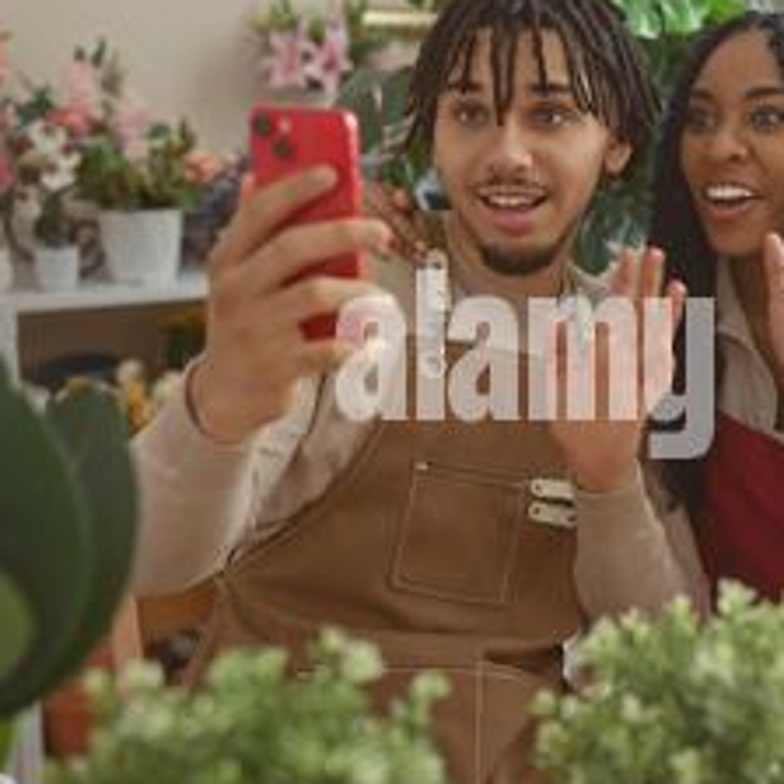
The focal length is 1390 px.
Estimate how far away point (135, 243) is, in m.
2.215
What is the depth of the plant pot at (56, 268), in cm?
216.8
